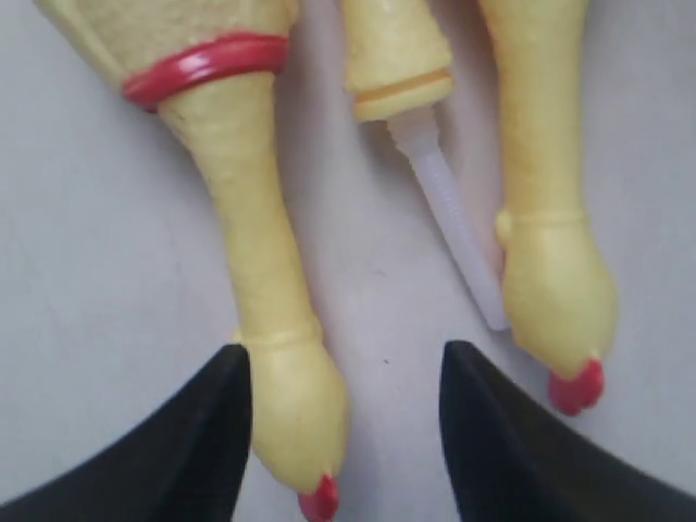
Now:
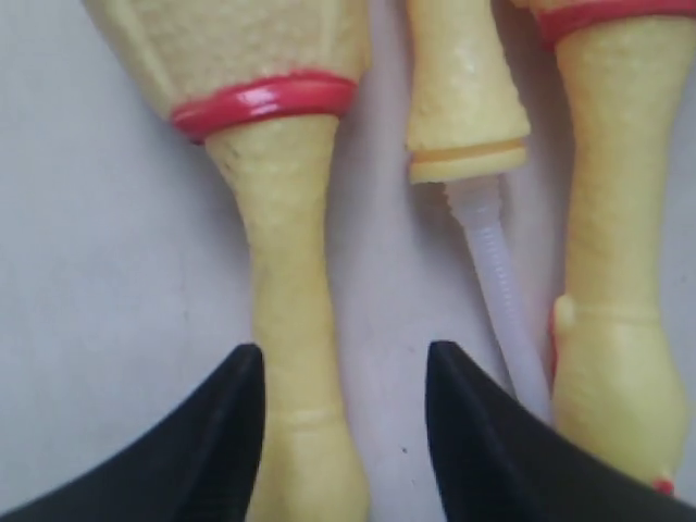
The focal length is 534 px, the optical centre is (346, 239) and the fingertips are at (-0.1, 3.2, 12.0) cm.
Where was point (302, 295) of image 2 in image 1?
[263, 235]
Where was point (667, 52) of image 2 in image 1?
out of view
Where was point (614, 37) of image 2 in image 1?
out of view
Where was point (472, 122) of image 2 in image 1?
[394, 60]
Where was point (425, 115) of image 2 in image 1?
[355, 57]
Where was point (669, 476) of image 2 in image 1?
[597, 357]
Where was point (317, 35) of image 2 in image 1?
[235, 1]
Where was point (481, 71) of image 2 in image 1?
[397, 9]
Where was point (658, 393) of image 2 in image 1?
[582, 284]
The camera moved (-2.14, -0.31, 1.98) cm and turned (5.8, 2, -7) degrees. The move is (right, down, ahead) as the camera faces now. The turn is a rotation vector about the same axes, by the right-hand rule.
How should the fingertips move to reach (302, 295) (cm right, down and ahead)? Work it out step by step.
Same point in image 1: (263, 235)
Lens distortion: small
Corrected for the turn = (263, 235) rotated by (-5.8, -2, 7) degrees = (241, 278)
Shift in x = 241 − 302 = -61 px
Pixels from centre = 241 − 346 = -105 px
Depth = (focal length × move right − pixels from centre × move ahead) ÷ shift = (534 × (-2.14) − (-105) × 1.98) ÷ (-61) = (-1142.76 − (-207.9)) ÷ (-61) = -934.86 ÷ (-61) = 15.3 cm
Right of the camera = (x − centre x) × depth ÷ focal length = (302 − 346) × 15.3 ÷ 534 = -1.3 cm
Down from the camera = (y − centre y) × depth ÷ focal length = (295 − 239) × 15.3 ÷ 534 = 1.6 cm
From the fingertips = (right, down, depth) − fingertips = (-1.3, 1.6, 15.3) − (-0.1, 3.2, 12.0) = (-1.2, -1.6, 3.3) cm
Between the fingers? no
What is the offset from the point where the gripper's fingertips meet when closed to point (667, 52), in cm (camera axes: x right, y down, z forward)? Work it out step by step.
Same point in image 1: out of view, so can't triangulate
Depth by eye ≈ 15.0 cm
Right of the camera = (x − centre x) × depth ÷ focal length = (667 − 346) × 15.0 ÷ 534 = 9.0 cm
Down from the camera = (y − centre y) × depth ÷ focal length = (52 − 239) × 15.0 ÷ 534 = -5.3 cm
From the fingertips = (right, down, depth) − fingertips = (9.0, -5.3, 15.0) − (-0.1, 3.2, 12.0) = (9.1, -8.5, 3.0) cm
Between the fingers? no
